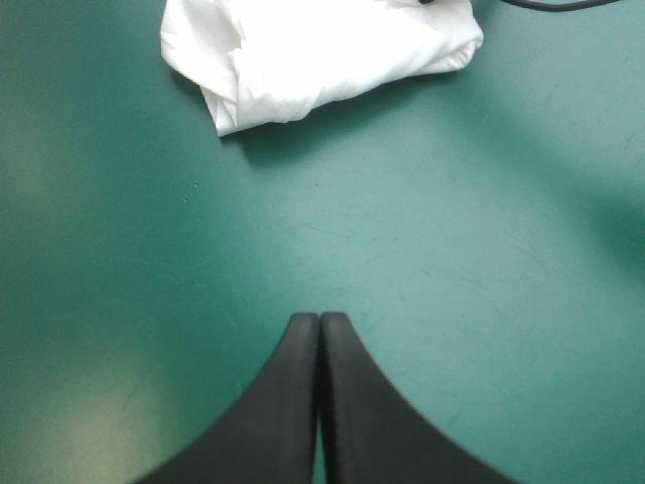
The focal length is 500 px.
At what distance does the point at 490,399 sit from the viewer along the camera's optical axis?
33.2 centimetres

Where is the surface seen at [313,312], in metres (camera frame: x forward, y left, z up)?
(0.346, 0.003, -0.066)

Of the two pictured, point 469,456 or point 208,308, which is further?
point 208,308

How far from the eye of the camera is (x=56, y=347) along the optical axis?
0.341 metres

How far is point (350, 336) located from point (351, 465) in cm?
4.2

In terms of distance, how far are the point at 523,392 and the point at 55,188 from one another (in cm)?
35.7

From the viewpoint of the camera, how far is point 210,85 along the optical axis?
35.9cm

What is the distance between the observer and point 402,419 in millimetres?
74

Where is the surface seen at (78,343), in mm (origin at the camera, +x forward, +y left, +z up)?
(341, 163, -86)

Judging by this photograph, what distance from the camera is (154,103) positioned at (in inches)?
15.12

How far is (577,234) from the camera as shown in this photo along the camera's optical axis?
35.9cm

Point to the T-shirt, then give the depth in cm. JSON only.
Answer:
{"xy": [311, 56], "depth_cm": 35.2}

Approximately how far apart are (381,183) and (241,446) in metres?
0.312

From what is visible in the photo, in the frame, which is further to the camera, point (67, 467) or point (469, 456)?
point (67, 467)

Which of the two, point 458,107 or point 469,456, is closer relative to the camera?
point 469,456

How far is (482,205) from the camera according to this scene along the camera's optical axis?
0.364 meters

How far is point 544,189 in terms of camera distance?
36.7 centimetres

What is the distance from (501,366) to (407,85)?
0.708 feet
